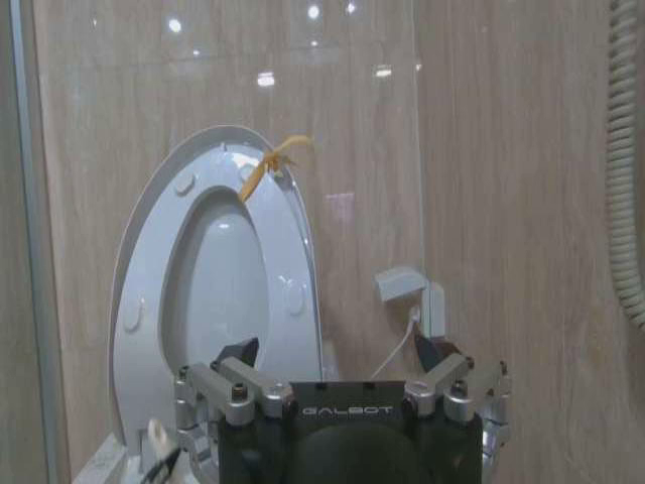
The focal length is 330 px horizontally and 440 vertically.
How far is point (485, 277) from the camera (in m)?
0.605
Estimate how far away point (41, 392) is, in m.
0.941
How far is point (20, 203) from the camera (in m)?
0.904
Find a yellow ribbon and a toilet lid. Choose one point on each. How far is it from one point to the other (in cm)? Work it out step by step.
Yellow ribbon: pixel (272, 158), depth ≈ 65.5 cm
Toilet lid: pixel (216, 272), depth ≈ 66.9 cm
Gap across the image ≈ 20.8 cm
Depth gap = 66.9 − 65.5 = 1.4 cm
Total distance = √(gap across the image² + depth gap²) = √(20.8² + 1.4²) = 20.8 cm
